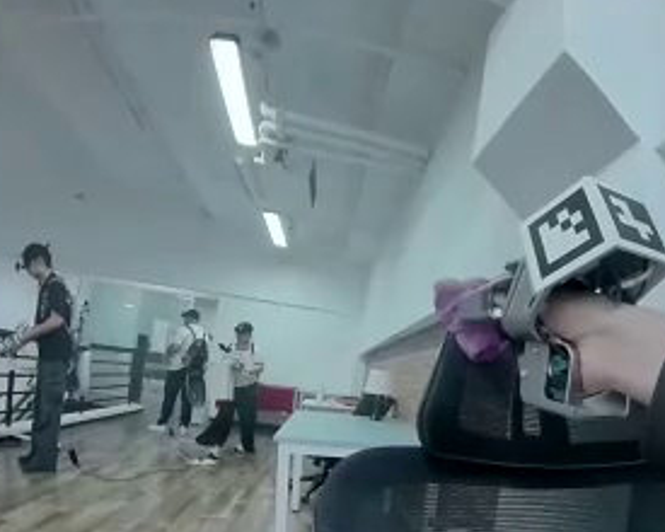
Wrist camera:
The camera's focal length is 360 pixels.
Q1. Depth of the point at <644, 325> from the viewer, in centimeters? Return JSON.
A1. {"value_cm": 17.8}

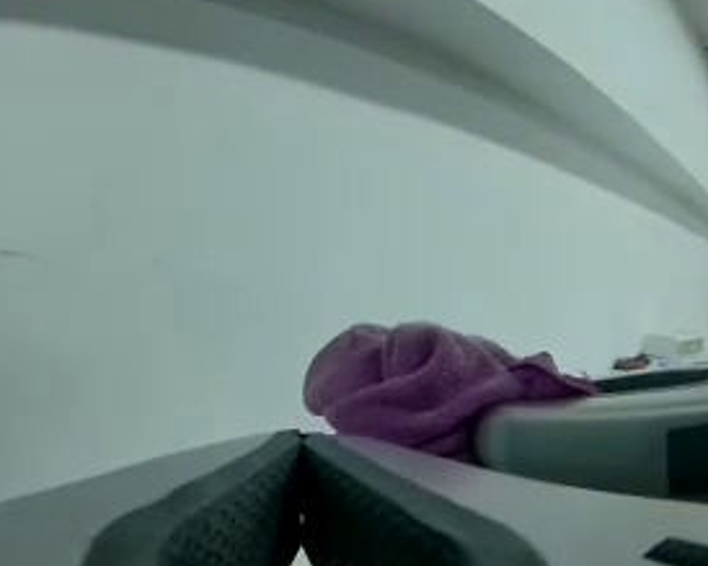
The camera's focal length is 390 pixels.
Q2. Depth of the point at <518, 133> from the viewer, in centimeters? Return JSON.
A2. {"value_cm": 91.5}

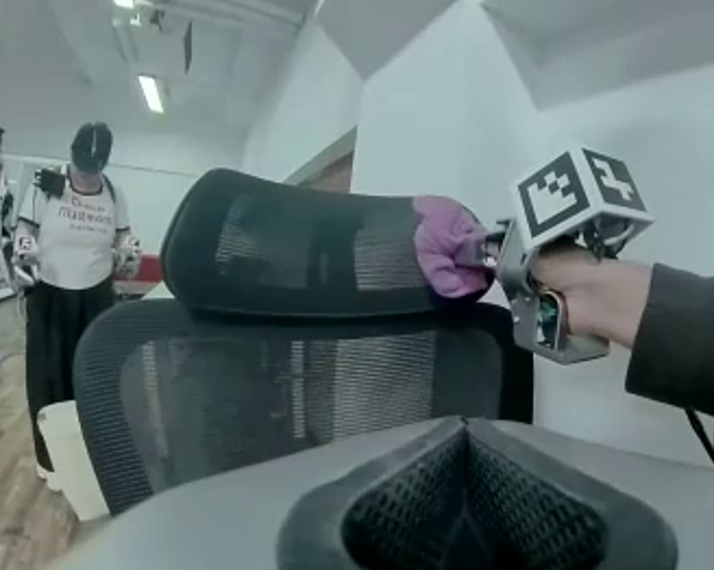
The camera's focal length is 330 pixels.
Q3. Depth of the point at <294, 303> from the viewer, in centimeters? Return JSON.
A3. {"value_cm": 36.5}

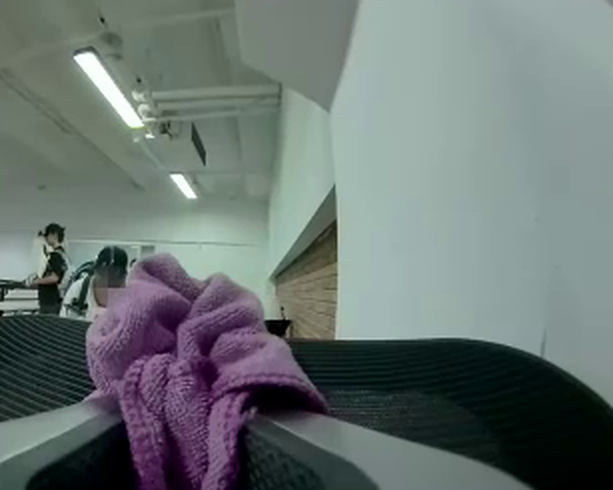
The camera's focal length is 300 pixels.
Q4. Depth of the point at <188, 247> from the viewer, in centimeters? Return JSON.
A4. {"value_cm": 492.9}

